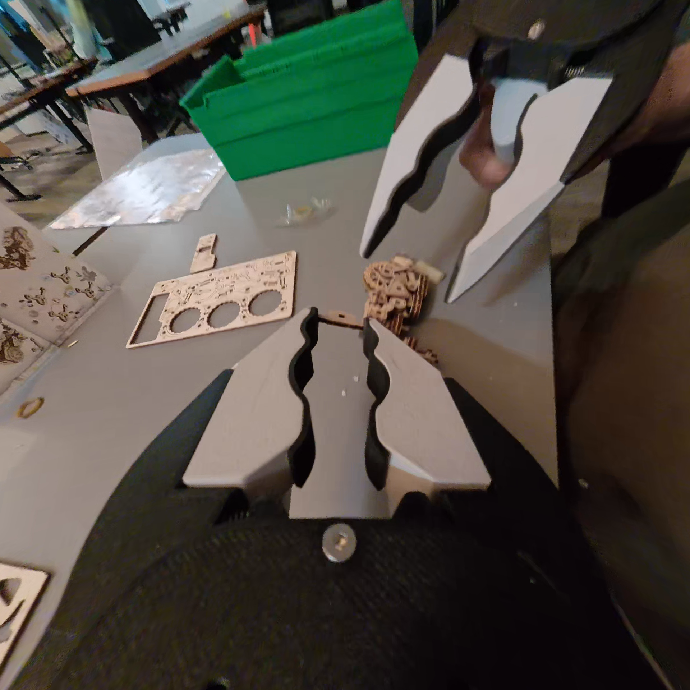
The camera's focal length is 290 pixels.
Question: Of the spot at x=17, y=515 and the spot at x=417, y=357, which lies nearer to the camera?
Answer: spot at x=417, y=357

Question: So how much further back is the spot at x=590, y=308 than the spot at x=519, y=137, then, in m? Just the number.
Answer: 0.055

Question: Distance of the spot at x=524, y=323 relative to the spot at x=90, y=203, in m? Just the number.
Answer: 0.703

Question: Is the spot at x=90, y=203 located more distant from the camera compared to the spot at x=524, y=323? Write 1 for yes and 0 for no.
Answer: 1

Question: Estimate the camera's range to the spot at x=298, y=196. Measure in m. Just the number.
Answer: 0.370

Question: How much distance lies between the spot at x=519, y=137 and the spot at x=17, y=515, point to point, in m? Just the number.
Answer: 0.378

